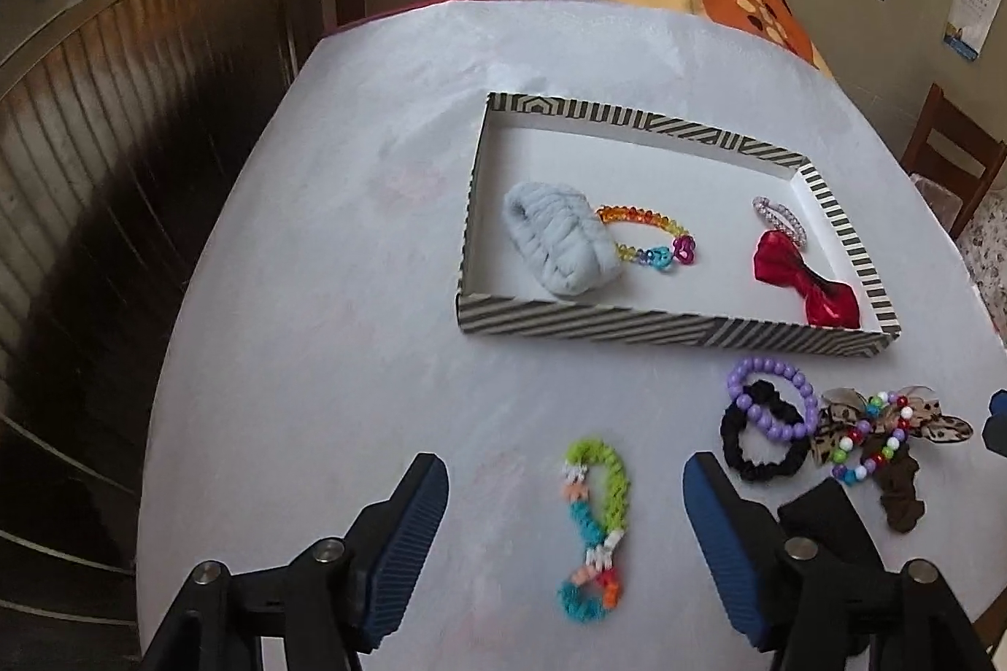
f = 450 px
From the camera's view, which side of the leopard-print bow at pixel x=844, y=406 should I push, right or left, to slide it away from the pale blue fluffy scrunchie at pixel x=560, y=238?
left
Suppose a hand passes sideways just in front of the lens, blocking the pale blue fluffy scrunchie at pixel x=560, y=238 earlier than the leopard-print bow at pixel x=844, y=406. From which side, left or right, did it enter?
left
